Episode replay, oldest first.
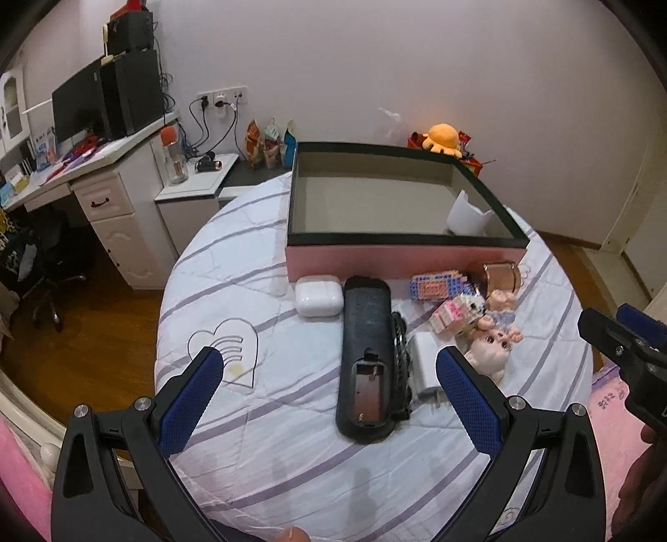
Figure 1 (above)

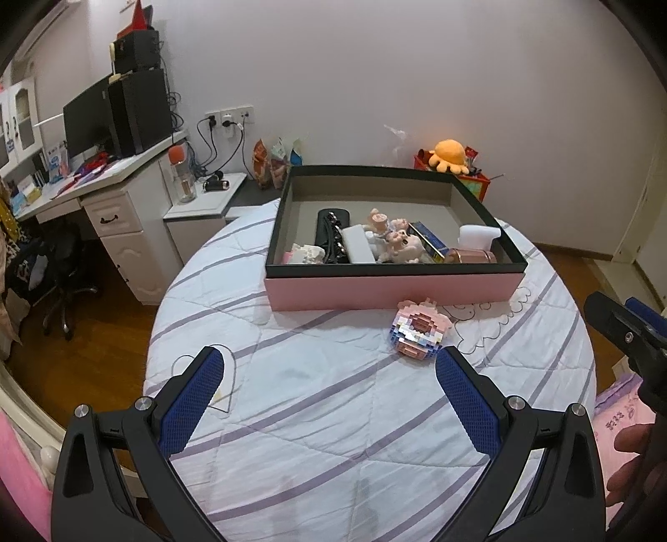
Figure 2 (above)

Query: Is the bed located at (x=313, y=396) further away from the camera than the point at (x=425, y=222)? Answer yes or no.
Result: no
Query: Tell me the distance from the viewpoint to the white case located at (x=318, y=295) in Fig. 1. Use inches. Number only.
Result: 8.8
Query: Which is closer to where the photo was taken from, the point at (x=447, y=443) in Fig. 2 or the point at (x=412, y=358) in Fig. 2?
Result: point at (x=447, y=443) in Fig. 2
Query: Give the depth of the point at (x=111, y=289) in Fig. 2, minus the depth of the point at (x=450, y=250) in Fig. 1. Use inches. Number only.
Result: 38.4
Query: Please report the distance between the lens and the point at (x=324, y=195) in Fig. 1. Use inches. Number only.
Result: 14.1
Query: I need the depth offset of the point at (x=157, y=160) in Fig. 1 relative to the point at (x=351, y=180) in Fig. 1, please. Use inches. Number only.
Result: 17.7
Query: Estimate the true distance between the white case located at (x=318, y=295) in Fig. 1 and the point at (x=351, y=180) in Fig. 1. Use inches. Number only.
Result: 9.6
